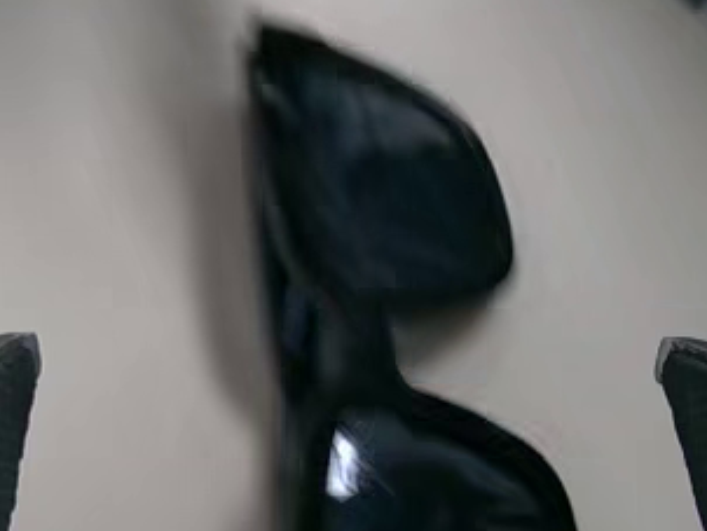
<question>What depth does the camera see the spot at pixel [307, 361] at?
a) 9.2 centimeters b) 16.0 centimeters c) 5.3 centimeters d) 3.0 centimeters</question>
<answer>b)</answer>
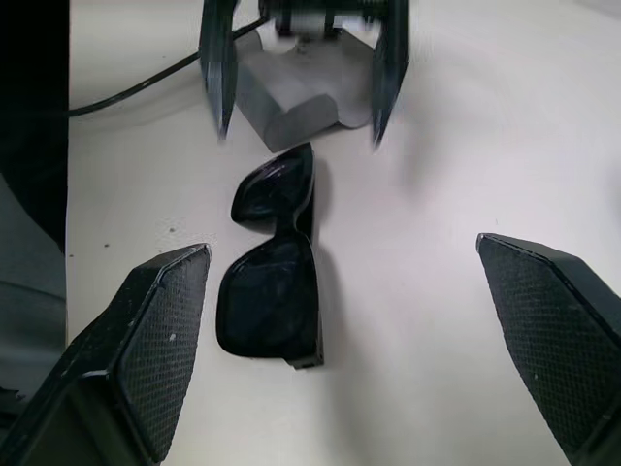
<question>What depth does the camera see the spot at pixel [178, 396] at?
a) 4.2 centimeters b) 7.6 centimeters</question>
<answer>b)</answer>
